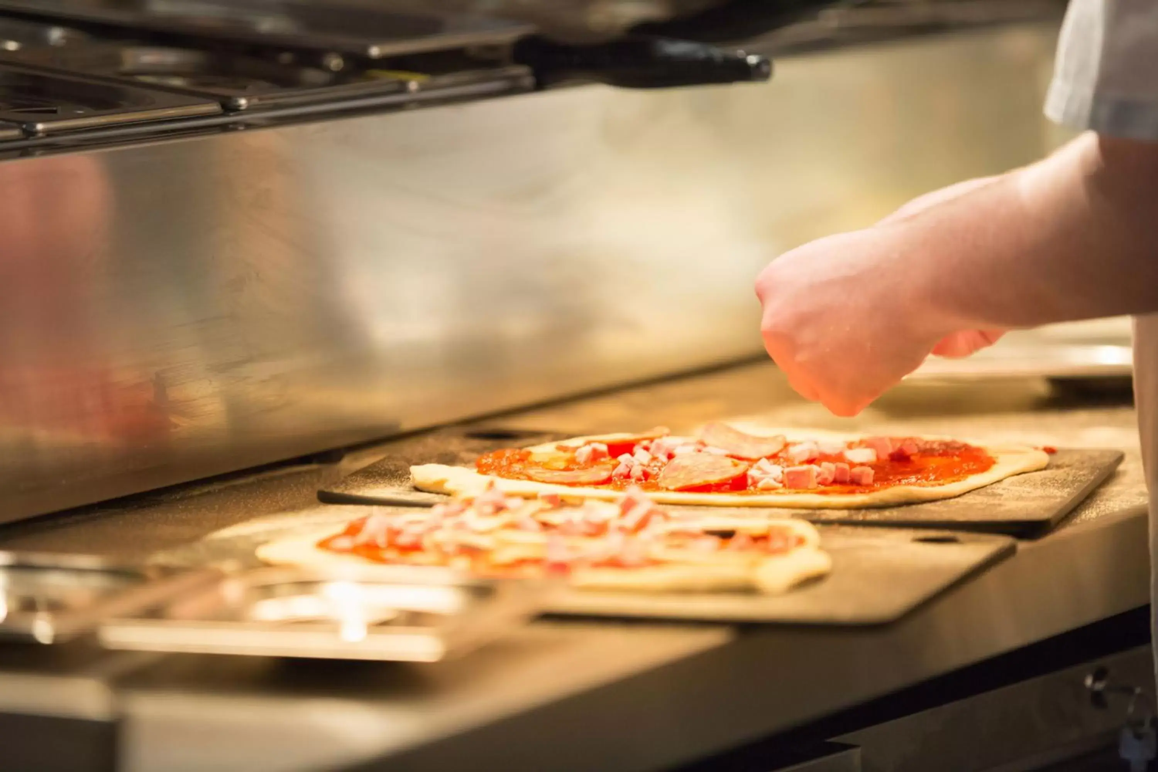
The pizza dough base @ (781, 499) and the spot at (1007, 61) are 0.8 metres apart.
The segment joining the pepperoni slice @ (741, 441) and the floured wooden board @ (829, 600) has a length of 0.3 metres.
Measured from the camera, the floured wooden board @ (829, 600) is 1.0 metres away.
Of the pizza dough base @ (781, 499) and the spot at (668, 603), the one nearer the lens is the spot at (668, 603).
